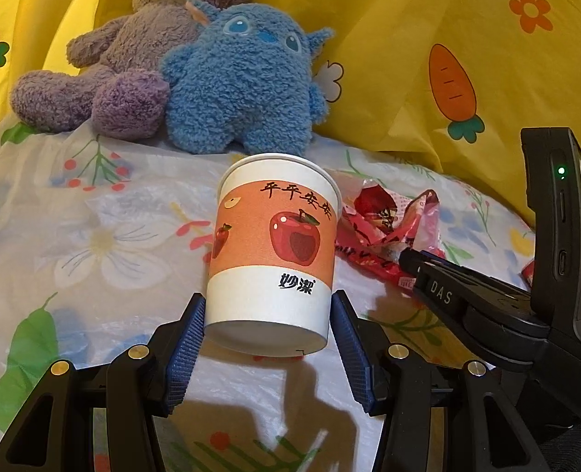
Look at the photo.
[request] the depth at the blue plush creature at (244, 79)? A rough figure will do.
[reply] 10 inches.
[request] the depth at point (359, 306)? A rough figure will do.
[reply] 8 inches.
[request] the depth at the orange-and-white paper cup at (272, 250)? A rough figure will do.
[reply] 4 inches.
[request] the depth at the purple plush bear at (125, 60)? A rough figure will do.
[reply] 11 inches.
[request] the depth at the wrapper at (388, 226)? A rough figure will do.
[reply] 8 inches.
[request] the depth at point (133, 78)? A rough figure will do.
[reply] 8 inches.
